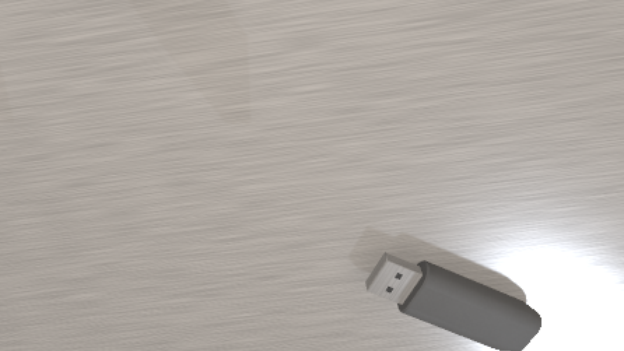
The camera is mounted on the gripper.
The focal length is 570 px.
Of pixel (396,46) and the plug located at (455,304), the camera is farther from the plug located at (455,304).
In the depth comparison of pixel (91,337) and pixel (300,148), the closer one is pixel (300,148).
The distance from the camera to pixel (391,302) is 180 mm.
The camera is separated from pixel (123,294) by 174 mm.
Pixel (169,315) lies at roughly 179 mm from the camera.
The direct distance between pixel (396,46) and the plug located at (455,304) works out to 76 mm.
